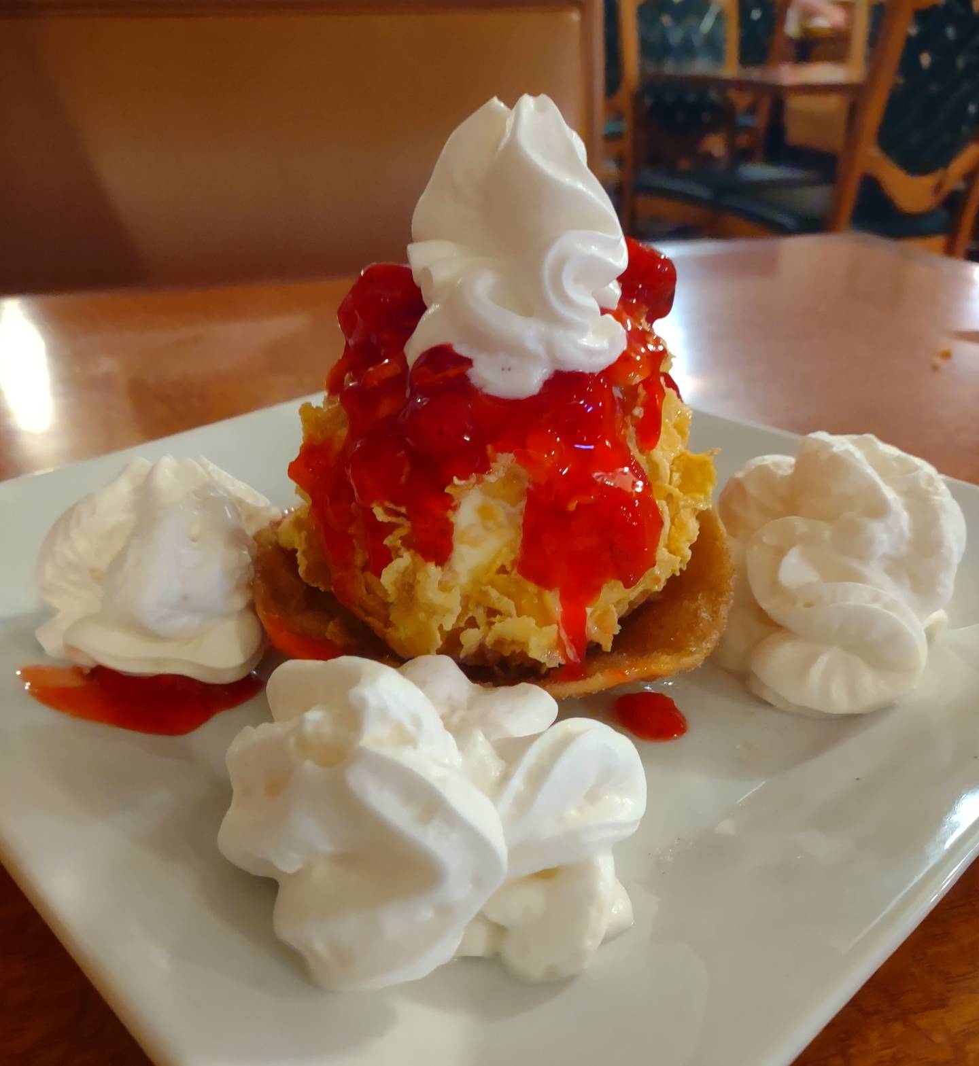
Query: The dessert at 508,438 — depth? Answer in mm.
Result: 294 mm from the camera.
Query: Can you tell how far the cinnamon sugar tortilla shell at 629,657 is from the camera? Answer in mm.
Result: Depth: 318 mm.
Query: What's the distance to the red sauce drizzle at 481,427 from the camera position? Answer in mm.
Result: Around 293 mm.
Query: Depth reading at point 552,756? Answer in mm.
Result: 264 mm or so.
Query: In the actual world, the red sauce drizzle at 481,427 is how far from the cinnamon sugar tortilla shell at 629,657? Answer in mm.
Result: Around 64 mm.
Query: Could you estimate how far point 22,727 is from the camera? Answer in mm.
Result: The camera is 295 mm from point 22,727.
Query: How far does the dessert at 508,438 sit from point 392,329? Answer in mm.
Result: Estimated: 36 mm.
Query: How far away from the viewer does point 129,878 sit? Answer in mm.
Result: That's 262 mm.
